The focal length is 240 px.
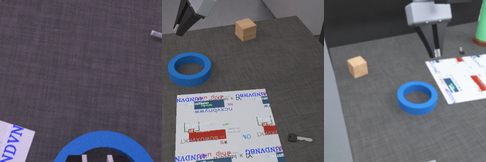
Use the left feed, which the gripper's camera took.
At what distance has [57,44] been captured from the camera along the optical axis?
27.7cm

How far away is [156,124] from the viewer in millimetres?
263

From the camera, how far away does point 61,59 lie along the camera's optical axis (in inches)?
10.72

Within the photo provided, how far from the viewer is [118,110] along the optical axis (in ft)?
0.861

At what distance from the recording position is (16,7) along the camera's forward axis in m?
0.285

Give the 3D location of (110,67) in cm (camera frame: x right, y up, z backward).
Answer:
(3.3, 1.5, -27.6)

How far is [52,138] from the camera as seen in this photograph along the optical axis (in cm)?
24.6

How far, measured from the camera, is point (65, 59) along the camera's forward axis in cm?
27.3

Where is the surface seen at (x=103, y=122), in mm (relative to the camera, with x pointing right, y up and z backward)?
(24, -44, -257)

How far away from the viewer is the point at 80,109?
0.848 feet

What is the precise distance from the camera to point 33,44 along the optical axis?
0.274m

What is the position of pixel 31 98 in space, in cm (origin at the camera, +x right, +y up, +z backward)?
(-5.2, -1.9, -25.6)
